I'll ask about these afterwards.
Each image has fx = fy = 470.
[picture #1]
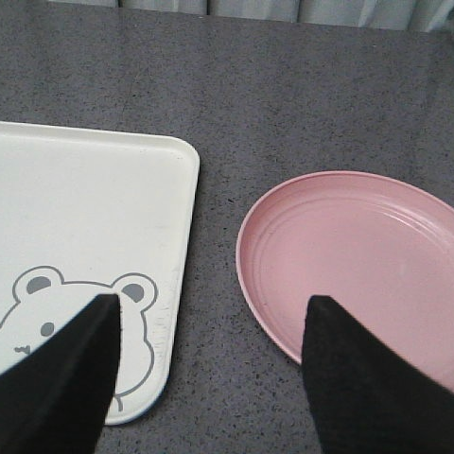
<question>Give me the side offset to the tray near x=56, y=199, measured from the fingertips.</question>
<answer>Left by 13.3 centimeters</answer>
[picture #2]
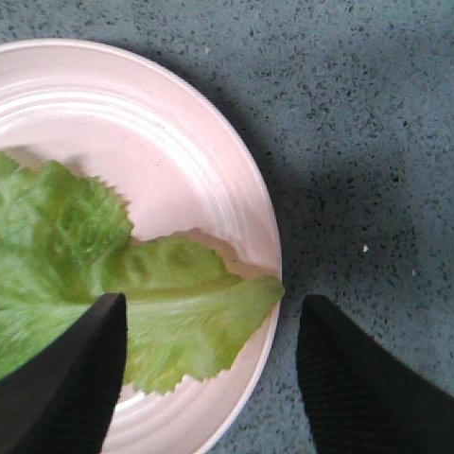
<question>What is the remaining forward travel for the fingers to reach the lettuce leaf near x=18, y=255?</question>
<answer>Approx. 8.4 centimeters</answer>
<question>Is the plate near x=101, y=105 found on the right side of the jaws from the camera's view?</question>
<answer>No</answer>
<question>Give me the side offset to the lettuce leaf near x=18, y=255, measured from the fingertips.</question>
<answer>Left by 8.4 centimeters</answer>
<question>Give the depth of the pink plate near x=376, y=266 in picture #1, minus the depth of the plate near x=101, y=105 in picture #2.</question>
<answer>15.1 centimeters</answer>
